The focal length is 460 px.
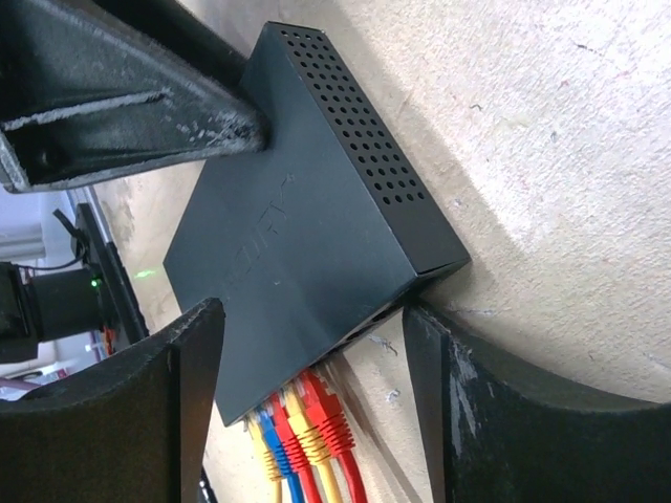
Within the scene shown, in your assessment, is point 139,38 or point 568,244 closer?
point 568,244

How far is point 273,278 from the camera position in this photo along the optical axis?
17.1 cm

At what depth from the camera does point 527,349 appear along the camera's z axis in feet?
0.408

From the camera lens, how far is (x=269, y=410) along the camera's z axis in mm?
193

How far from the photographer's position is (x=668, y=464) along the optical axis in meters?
0.044

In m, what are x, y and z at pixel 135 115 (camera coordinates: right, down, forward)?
(-0.066, -0.045, 0.148)

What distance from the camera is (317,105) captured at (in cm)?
13.7

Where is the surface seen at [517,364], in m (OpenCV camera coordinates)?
(0.036, 0.023, 0.092)

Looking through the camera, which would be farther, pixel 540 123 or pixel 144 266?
pixel 144 266

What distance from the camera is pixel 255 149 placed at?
157 millimetres

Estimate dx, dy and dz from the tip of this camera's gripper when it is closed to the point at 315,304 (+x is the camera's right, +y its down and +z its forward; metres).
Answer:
(0.000, -0.010, 0.006)

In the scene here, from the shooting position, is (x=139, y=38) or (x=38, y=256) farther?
(x=38, y=256)

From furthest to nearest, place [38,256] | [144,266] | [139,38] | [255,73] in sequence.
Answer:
[38,256] → [144,266] → [255,73] → [139,38]

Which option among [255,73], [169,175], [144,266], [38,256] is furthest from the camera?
[38,256]

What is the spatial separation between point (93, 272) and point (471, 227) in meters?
0.396

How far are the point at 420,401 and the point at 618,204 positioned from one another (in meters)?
0.071

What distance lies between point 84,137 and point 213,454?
243mm

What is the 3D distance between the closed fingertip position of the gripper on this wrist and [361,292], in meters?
0.025

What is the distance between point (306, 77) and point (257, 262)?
0.237ft

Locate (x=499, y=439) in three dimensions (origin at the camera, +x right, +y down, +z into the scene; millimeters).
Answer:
(27, 31, 75)

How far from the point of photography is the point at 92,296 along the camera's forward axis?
16.29 inches

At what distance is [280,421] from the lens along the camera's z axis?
185 millimetres

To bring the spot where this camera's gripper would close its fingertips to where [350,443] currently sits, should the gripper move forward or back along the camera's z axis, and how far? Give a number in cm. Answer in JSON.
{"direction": "forward", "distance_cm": 2.6}

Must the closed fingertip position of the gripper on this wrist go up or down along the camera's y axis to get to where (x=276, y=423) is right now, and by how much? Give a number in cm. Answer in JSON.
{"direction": "down", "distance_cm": 4.4}

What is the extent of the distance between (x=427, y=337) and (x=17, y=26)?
0.148 m

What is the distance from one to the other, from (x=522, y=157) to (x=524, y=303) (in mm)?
38

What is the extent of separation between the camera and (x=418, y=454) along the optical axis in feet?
0.531
